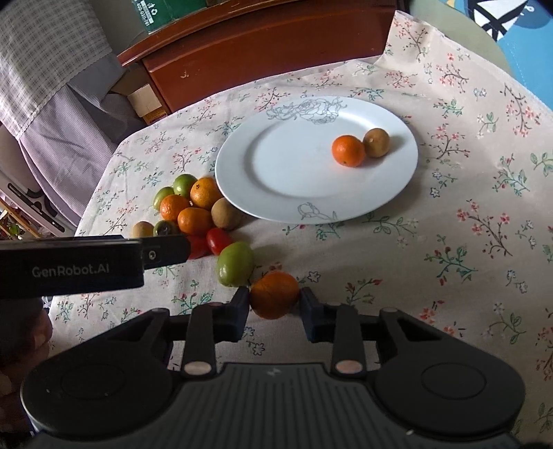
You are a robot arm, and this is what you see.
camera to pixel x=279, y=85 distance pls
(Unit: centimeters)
Around 35.9 centimetres.

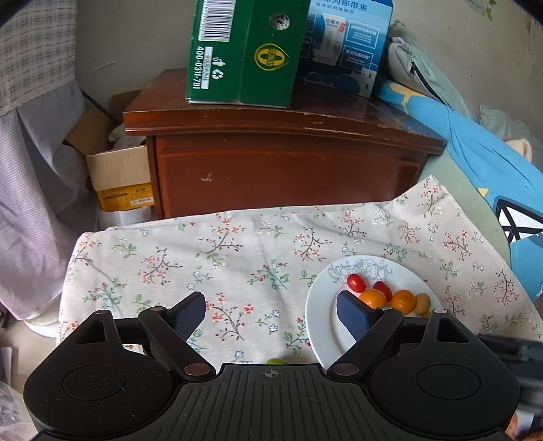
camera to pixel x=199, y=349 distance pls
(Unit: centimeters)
Around 22.8 centimetres.

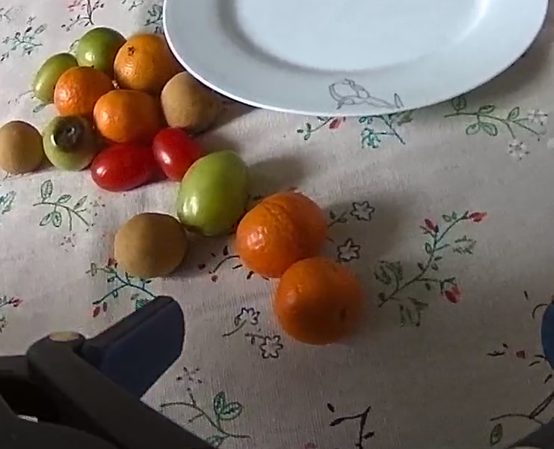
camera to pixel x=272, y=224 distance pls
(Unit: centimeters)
Around 19.2 centimetres.

